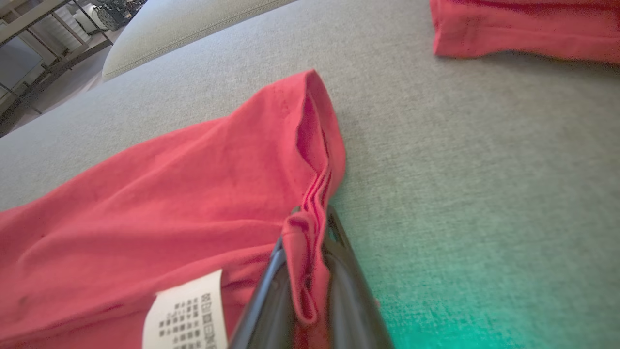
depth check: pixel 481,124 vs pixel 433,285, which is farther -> Farther: pixel 481,124
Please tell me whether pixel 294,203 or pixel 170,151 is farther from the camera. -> Pixel 170,151 is farther.
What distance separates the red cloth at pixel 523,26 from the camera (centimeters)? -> Depth: 10.3 cm.
